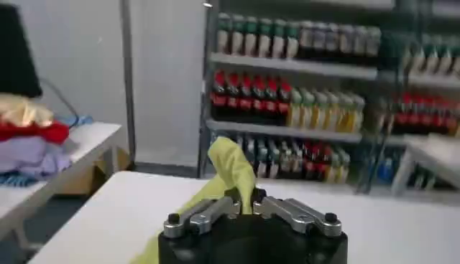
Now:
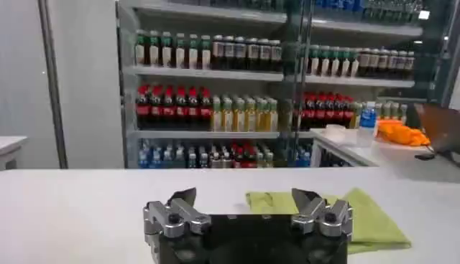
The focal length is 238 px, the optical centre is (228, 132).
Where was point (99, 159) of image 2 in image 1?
[163, 139]
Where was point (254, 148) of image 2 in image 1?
[329, 149]
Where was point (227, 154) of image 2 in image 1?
[300, 153]
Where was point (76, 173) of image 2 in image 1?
[186, 183]
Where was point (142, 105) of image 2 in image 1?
[220, 96]
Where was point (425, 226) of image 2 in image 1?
out of view
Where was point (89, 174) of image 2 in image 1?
[199, 186]
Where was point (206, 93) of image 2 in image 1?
[286, 86]
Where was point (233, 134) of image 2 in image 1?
[311, 133]
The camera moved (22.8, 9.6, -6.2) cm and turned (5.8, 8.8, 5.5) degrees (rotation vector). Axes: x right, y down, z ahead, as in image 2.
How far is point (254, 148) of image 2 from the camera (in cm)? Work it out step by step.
In image 1: (329, 149)
Lens distortion: small
With the camera's turn undone = (329, 149) rotated by (-5.8, -8.8, -5.5) degrees = (291, 164)
Parallax in x = 291 - 254 = 37 px
Pixels from centre = 291 - 228 = 63 px
Depth = (focal length * move right - pixels from centre * move ahead) / parallax = (238 * 22.8 - 63 * (-6.2)) / 37 = (5426.4 - (-390.6)) / 37 = 5817 / 37 = 157.2 cm
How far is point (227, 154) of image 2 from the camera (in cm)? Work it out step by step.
In image 1: (300, 153)
Lens distortion: small
With the camera's turn undone = (300, 153) rotated by (-5.8, -8.8, -5.5) degrees = (265, 171)
Parallax in x = 265 - 227 = 38 px
Pixels from centre = 265 - 228 = 37 px
Depth = (focal length * move right - pixels from centre * move ahead) / parallax = (238 * 22.8 - 37 * (-6.2)) / 38 = (5426.4 - (-229.4)) / 38 = 5655.8 / 38 = 148.8 cm
